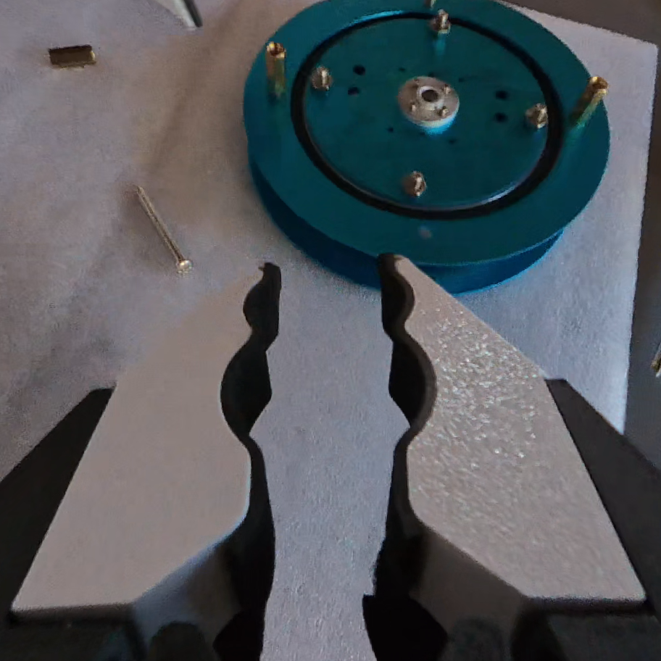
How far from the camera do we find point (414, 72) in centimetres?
19.7

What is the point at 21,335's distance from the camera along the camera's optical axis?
0.177 meters

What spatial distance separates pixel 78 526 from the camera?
73 mm

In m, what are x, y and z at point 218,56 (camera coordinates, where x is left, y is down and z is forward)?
(0.044, -0.108, 0.227)

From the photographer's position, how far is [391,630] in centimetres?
15.2

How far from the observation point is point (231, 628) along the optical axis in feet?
0.492

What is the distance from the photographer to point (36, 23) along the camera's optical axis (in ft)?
0.747

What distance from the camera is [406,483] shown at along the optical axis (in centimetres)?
7.8

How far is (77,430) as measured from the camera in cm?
8.7

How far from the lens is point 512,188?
7.14 inches
